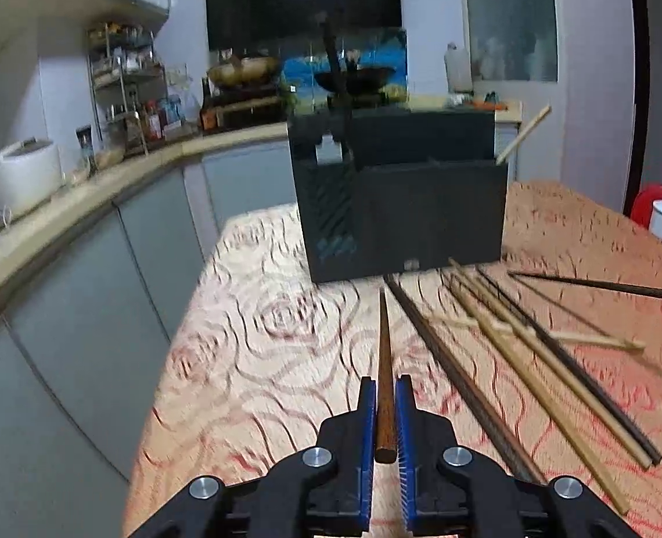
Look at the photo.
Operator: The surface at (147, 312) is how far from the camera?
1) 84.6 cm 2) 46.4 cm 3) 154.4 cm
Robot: 1
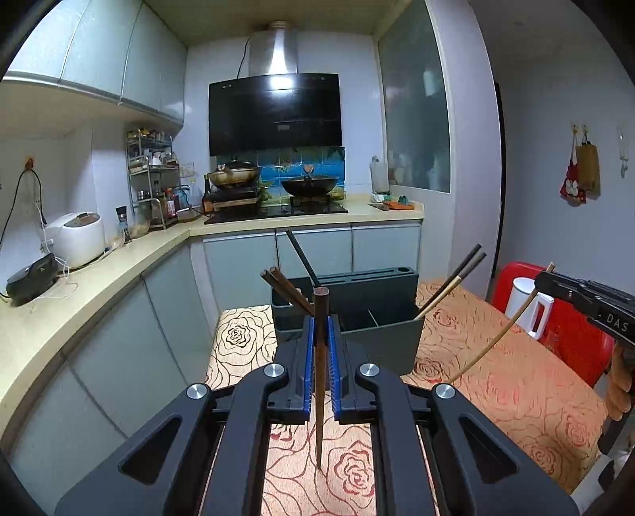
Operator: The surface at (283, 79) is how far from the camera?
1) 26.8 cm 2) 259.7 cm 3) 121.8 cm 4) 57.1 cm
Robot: 3
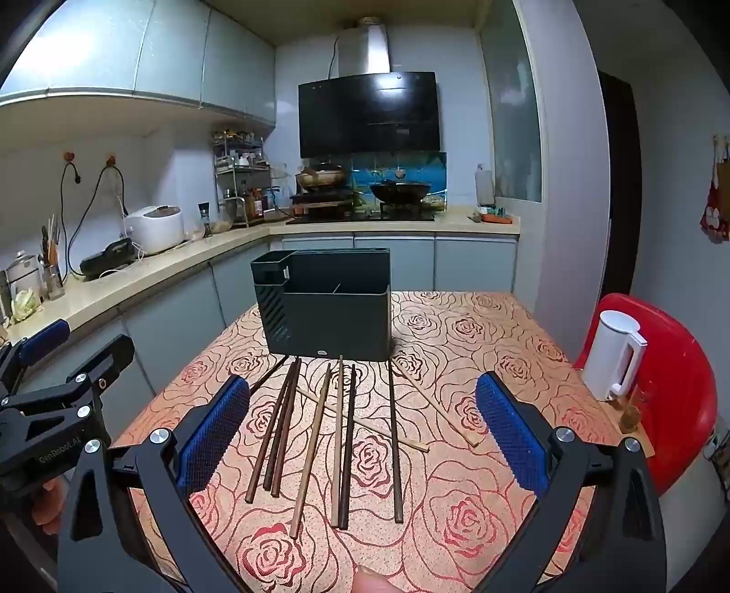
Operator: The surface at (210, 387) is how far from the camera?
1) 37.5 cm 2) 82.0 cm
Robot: 1
